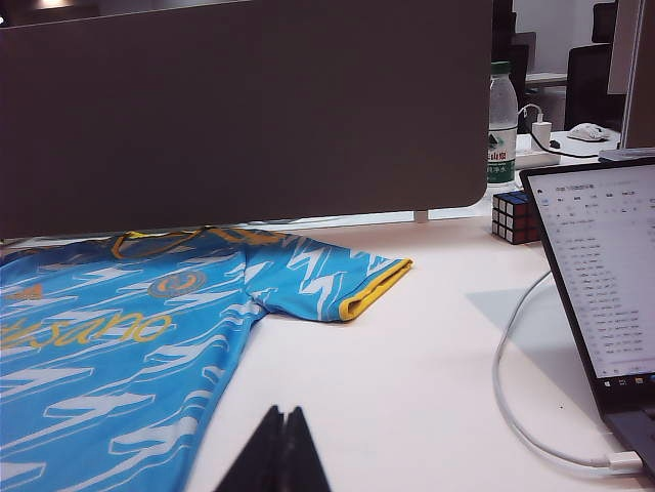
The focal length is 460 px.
Suppose a tracker confused the two and placed the jersey at (114, 347) at the open laptop at (605, 278)'s location. In the image, is its error toward the right or left?
[A] right
[B] left
A

To reach the jersey at (114, 347) starting at the open laptop at (605, 278), which would be the wrong way to move in the image, left or right?
[A] right
[B] left
A

